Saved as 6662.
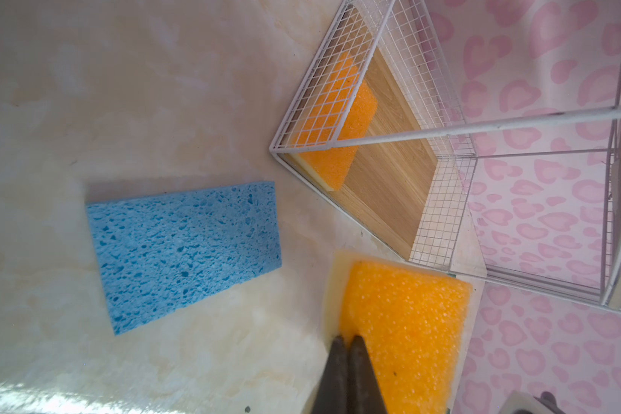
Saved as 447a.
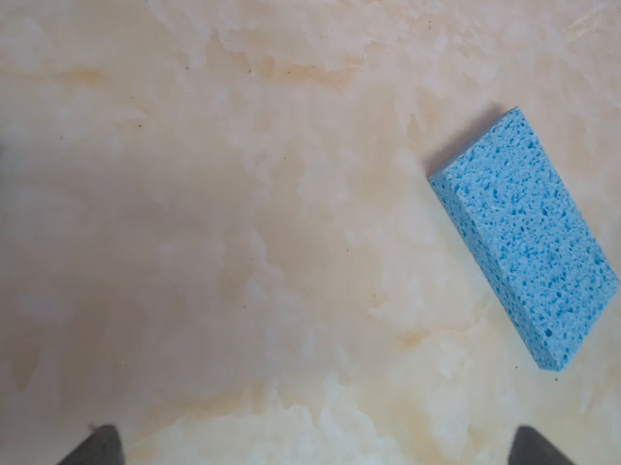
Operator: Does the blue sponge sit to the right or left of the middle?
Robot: Right.
